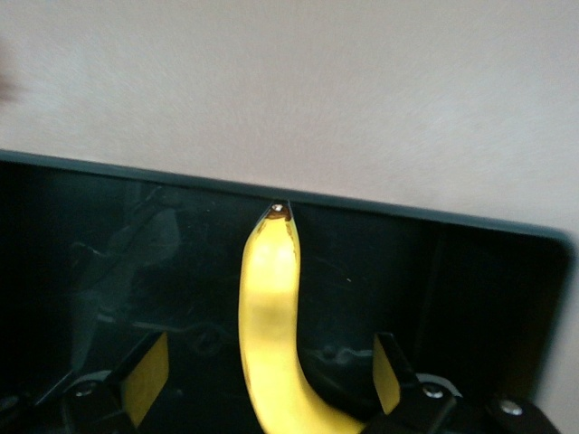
what is distance of the banana at (272, 335) to the camera
Tell me briefly.

The banana at (272, 335) sits about 20.0 centimetres away.

From where this photo was taken, how far away is the surface at (77, 297)? Tell me briefly.

23.6 centimetres from the camera.

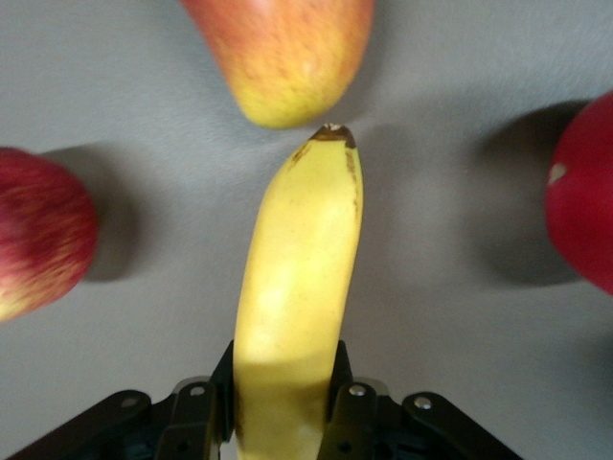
what is distance of the surface at (19, 86) to the camera
Tell me briefly.

The surface at (19, 86) sits about 17.6 centimetres away.

From where this photo was taken, how far away is the surface at (475, 434)? Tell me briefly.

9.6 centimetres from the camera.

